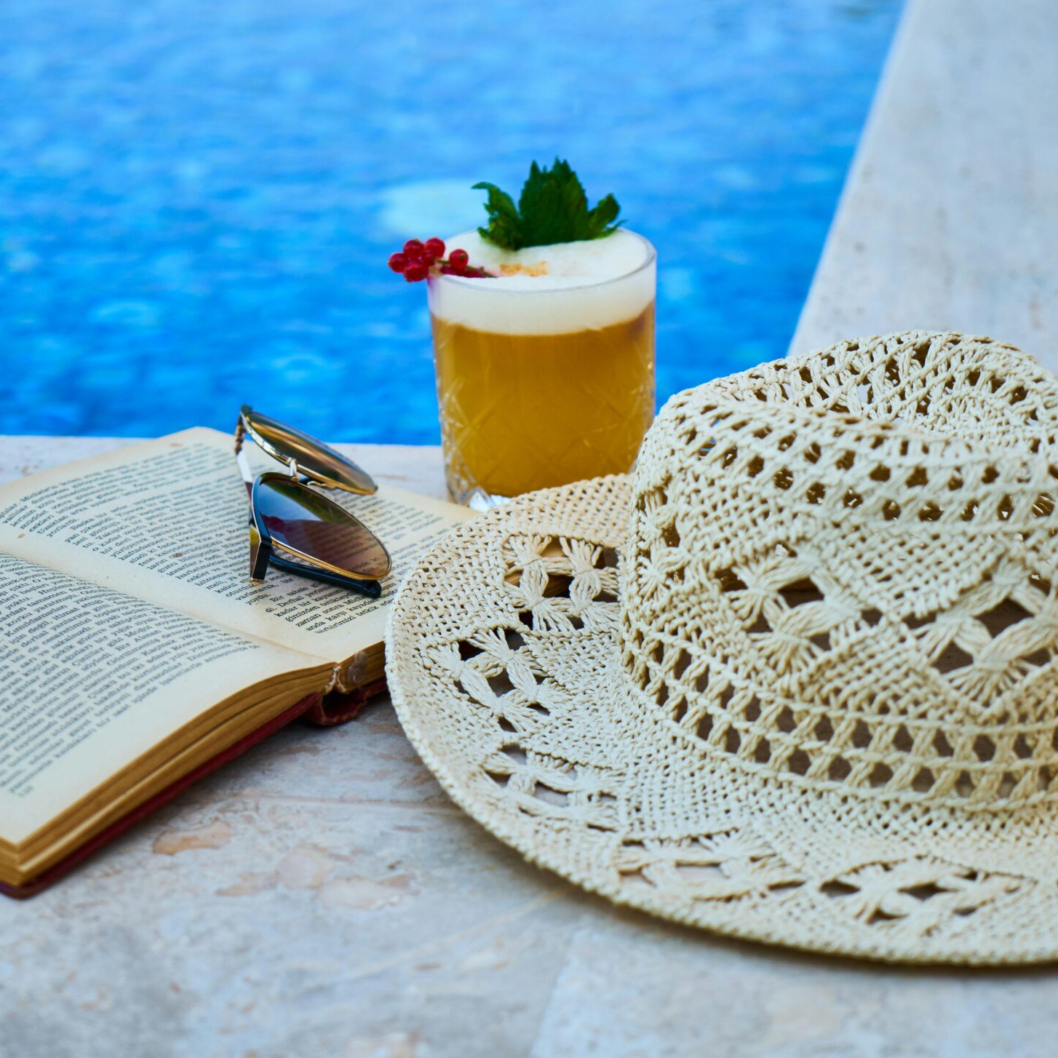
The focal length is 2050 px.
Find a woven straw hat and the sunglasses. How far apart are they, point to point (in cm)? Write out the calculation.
Woven straw hat: at (909, 677), depth ≈ 62.0 cm
Sunglasses: at (305, 509), depth ≈ 79.0 cm
Offset in the image plane ≈ 20.8 cm
Depth offset = 79.0 − 62.0 = 17.0 cm
Distance = √(offset in the image plane² + depth offset²) = √(20.8² + 17.0²) = 26.9 cm
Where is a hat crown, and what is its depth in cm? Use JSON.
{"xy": [904, 574], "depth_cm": 62.1}
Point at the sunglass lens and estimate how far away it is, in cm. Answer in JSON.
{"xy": [319, 527], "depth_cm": 78.6}
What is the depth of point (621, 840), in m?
0.63
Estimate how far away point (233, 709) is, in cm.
69.6
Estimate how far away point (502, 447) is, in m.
0.88
